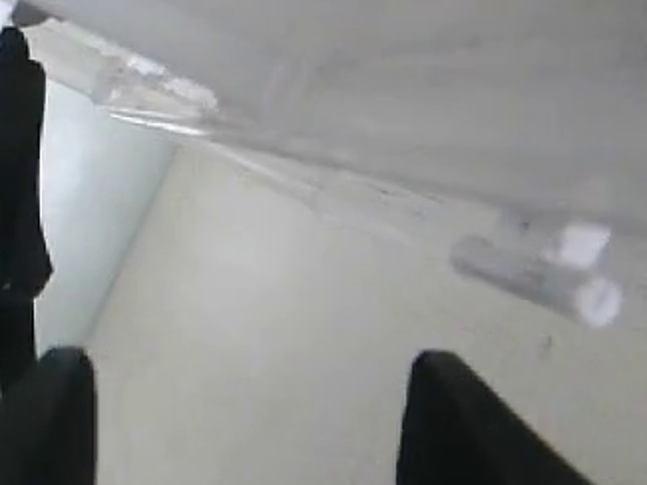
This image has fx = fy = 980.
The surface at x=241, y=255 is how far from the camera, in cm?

52.5 centimetres.

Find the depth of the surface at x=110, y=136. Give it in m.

0.788 metres.

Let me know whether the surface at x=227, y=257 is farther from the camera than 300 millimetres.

Yes.

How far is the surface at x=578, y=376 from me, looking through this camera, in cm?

25.6 centimetres.

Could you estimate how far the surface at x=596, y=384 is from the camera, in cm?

24.9 centimetres.

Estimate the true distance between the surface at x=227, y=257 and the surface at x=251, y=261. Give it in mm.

43 millimetres.

